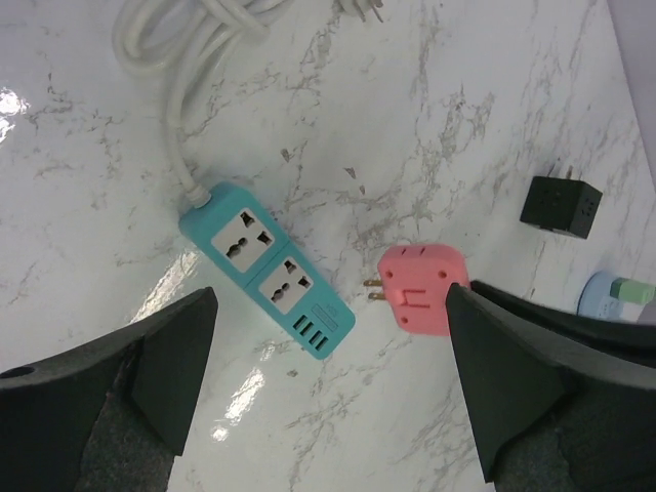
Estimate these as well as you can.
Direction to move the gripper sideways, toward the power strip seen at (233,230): left.
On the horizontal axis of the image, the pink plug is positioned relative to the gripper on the right.
